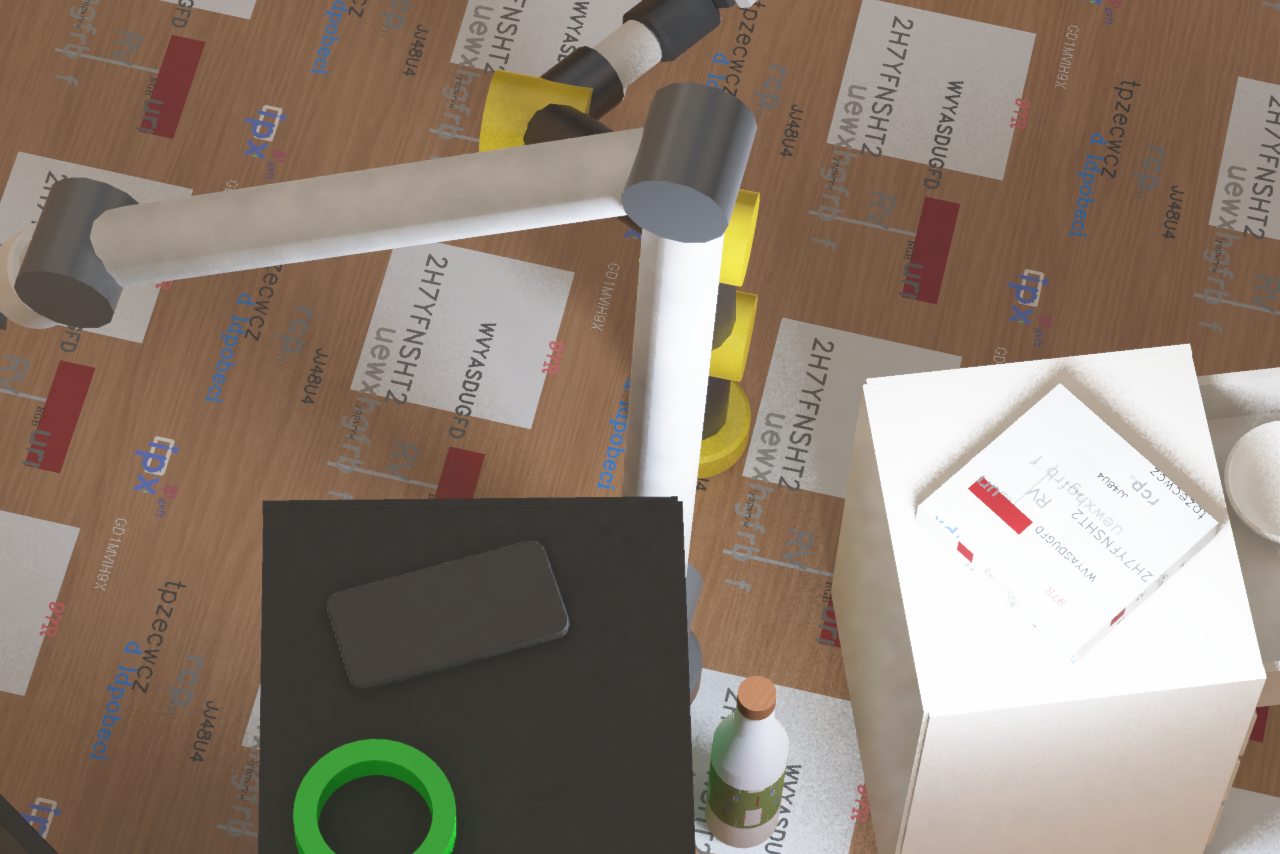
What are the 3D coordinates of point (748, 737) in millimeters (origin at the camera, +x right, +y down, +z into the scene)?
(84, 240, 3419)

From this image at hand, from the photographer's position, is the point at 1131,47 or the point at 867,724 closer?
the point at 867,724

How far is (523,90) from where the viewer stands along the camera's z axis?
3476 millimetres

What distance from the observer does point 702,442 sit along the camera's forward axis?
146.06 inches

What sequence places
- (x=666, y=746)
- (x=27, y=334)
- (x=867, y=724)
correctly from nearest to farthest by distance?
1. (x=666, y=746)
2. (x=867, y=724)
3. (x=27, y=334)

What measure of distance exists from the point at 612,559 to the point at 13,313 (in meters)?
0.512

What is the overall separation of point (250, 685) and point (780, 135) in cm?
70.0

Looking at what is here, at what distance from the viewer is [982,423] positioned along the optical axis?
11.025 ft

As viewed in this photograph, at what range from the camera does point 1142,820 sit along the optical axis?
347.5cm

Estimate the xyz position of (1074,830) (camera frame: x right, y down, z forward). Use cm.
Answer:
(34.1, 31.7, 347.3)

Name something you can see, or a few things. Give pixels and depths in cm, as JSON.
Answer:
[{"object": "phone", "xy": [447, 615], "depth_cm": 297.1}, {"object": "bottle", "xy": [747, 768], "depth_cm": 344.4}]

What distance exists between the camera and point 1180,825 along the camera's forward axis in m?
3.495

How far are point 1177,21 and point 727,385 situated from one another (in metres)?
0.612

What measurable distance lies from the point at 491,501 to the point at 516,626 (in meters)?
0.100

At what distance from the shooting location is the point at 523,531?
3013 millimetres

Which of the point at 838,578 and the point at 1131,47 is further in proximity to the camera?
the point at 1131,47

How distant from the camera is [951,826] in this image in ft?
11.256

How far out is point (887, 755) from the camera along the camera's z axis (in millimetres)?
3458
